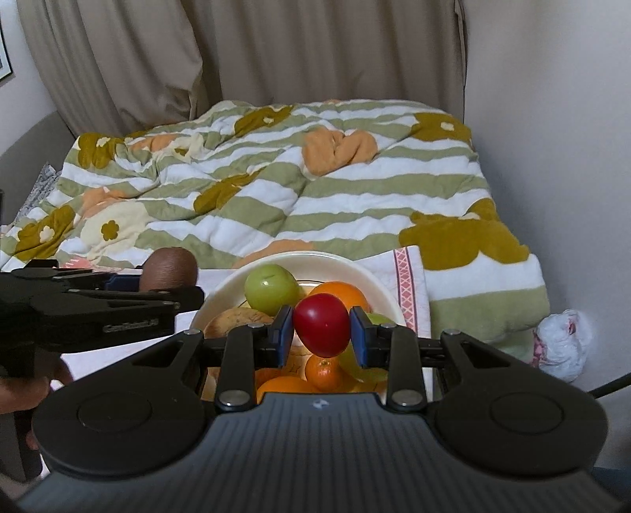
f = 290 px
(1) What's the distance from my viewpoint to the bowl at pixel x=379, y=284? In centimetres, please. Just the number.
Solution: 26.8
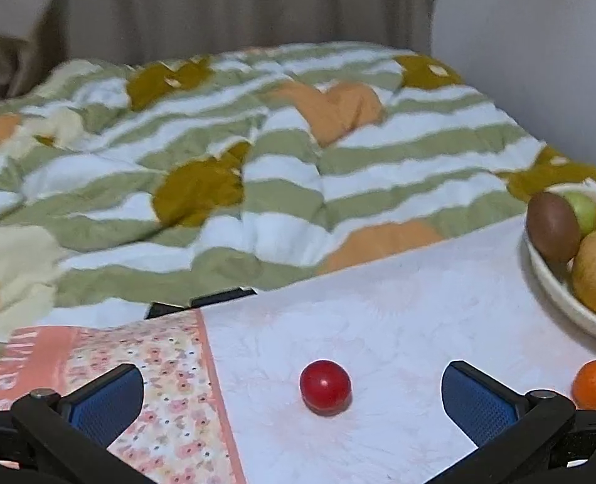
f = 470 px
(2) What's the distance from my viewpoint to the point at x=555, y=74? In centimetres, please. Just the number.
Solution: 94.5
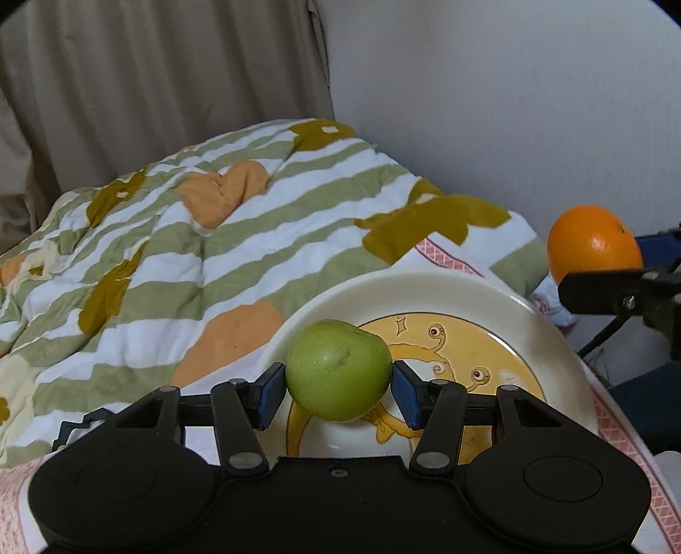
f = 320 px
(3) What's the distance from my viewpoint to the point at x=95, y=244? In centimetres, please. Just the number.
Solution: 61.2
